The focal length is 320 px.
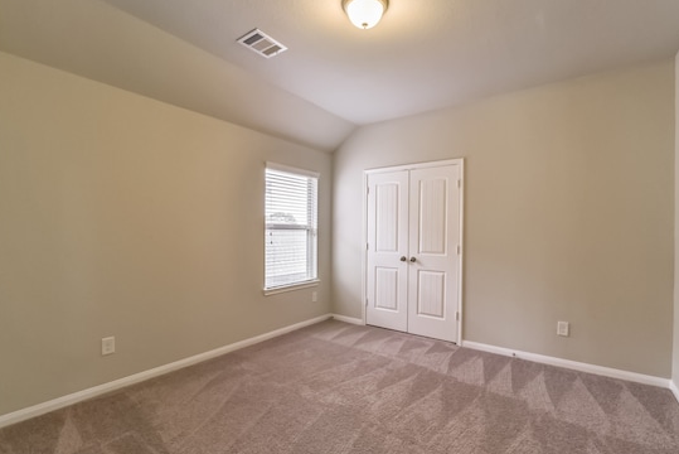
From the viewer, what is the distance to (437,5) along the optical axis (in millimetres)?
2013

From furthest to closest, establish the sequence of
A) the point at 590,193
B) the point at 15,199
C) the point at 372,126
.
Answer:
the point at 372,126
the point at 590,193
the point at 15,199

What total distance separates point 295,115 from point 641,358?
404 centimetres

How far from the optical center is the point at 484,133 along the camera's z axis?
3398 mm

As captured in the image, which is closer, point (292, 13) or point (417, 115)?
point (292, 13)

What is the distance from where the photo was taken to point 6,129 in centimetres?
222

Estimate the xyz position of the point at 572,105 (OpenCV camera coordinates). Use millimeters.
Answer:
(2198, -1143, 2911)

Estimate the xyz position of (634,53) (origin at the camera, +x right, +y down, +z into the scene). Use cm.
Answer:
(237, -139, 246)

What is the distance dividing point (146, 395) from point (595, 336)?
3835 millimetres

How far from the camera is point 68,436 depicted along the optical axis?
207 centimetres

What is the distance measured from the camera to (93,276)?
258cm

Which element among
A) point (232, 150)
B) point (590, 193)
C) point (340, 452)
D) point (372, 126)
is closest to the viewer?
point (340, 452)

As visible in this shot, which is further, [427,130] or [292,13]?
[427,130]

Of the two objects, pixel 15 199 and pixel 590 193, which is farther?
pixel 590 193

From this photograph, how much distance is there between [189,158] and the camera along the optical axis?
3.15 m

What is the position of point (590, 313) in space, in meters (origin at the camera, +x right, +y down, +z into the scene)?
(2.30, 0.79, 2.82)

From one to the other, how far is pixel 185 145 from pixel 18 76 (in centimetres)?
114

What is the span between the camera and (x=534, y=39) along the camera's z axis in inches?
92.0

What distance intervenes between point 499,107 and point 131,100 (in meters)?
3.47

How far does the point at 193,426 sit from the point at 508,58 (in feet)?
11.9

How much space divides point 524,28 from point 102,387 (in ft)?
13.6

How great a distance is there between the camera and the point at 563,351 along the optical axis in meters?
2.94

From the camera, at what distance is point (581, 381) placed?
2651mm
